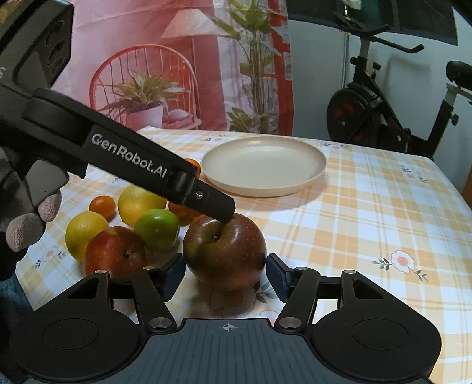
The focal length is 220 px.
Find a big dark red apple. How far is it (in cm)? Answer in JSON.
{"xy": [226, 251], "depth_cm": 12.6}
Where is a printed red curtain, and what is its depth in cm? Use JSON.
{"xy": [177, 74], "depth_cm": 70.4}
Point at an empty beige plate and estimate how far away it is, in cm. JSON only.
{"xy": [265, 168], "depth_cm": 34.9}
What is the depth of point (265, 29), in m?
0.736
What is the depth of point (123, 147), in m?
0.075
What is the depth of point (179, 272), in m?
0.120
